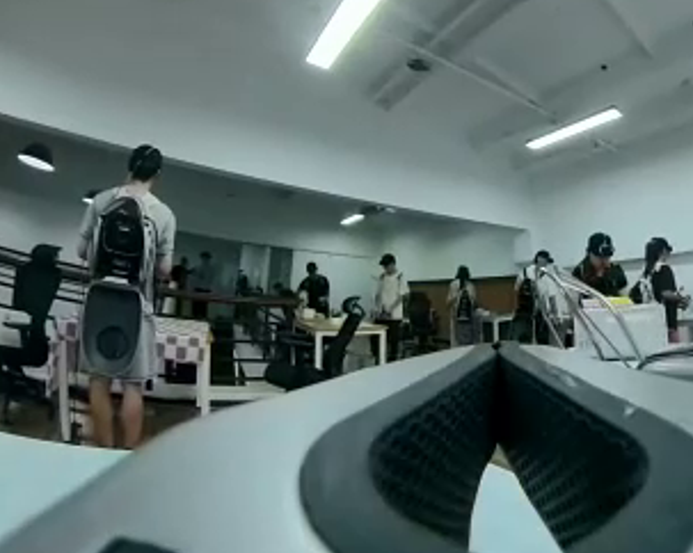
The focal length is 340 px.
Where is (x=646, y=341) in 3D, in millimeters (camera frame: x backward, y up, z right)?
(-1162, -379, 1244)

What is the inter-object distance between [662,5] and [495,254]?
4.168 metres

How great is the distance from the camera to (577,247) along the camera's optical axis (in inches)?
152.43

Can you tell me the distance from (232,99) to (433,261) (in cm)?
359.8

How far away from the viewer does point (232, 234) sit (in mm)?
5649

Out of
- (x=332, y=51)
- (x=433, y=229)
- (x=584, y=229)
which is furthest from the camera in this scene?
(x=433, y=229)

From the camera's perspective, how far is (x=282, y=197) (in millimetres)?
5563

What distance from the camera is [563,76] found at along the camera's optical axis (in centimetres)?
260.5

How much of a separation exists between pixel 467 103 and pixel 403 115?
817 mm

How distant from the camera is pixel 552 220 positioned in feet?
13.823

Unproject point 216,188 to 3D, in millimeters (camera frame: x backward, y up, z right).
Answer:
(-5602, 1281, -2096)

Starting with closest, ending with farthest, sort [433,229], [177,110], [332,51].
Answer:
[332,51] < [177,110] < [433,229]

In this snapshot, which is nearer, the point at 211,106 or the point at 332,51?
the point at 332,51

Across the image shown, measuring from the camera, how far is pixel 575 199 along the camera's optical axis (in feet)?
12.677

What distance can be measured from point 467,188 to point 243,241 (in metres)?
3.459

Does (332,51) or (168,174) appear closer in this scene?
(332,51)

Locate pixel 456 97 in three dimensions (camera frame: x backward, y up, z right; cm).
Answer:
(-346.1, 204.6, 115.6)

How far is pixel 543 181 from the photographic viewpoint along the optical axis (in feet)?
14.203

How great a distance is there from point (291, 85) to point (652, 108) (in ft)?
13.501

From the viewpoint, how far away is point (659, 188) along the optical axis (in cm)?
278.4

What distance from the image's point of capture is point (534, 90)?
2.969m

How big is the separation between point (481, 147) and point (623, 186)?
6.560ft

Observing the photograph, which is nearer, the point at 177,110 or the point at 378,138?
the point at 177,110
